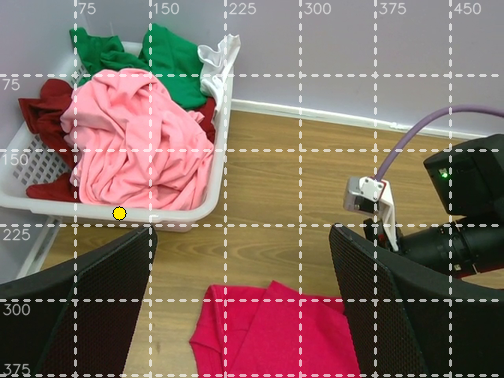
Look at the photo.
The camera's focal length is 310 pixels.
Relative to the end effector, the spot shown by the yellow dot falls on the left.
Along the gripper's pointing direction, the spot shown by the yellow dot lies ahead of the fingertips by 12.0cm.
